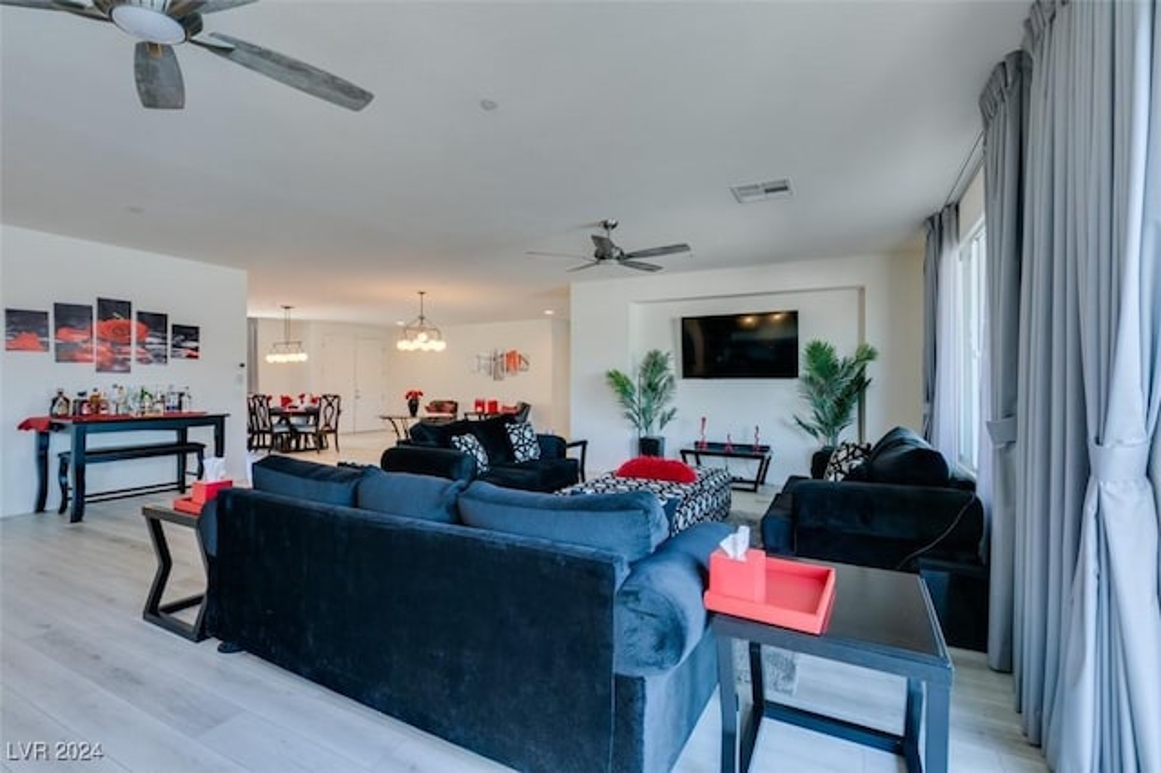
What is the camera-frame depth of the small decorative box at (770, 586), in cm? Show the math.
Edges: (707, 570), (834, 598)
Physical size across the view ≈ 37.6 cm
Size in the image = √((834 − 707)² + (598 − 570)²) = 130 px
Focal length ≈ 540 px
Distance from the camera = focal length × physical size / size in the image = 540 × 37.6 / 130 = 156.2 cm
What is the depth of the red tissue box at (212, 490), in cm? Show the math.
Edges: (193, 501), (228, 479)
Physical size across the view ≈ 20.5 cm
Size in the image = √((228 − 193)² + (501 − 479)²) = 41 px
Distance from the camera = focal length × physical size / size in the image = 540 × 20.5 / 41 = 270.0 cm
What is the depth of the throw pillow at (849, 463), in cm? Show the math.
Edges: (825, 479), (867, 443)
Physical size across the view ≈ 42.2 cm
Size in the image = √((867 − 825)² + (479 − 443)²) = 55 px
Distance from the camera = focal length × physical size / size in the image = 540 × 42.2 / 55 = 414.3 cm
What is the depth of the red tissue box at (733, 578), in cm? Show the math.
Edges: (708, 575), (765, 575)
Physical size across the view ≈ 16.6 cm
Size in the image = 765 − 708 = 57 px
Distance from the camera = focal length × physical size / size in the image = 540 × 16.6 / 57 = 157.3 cm
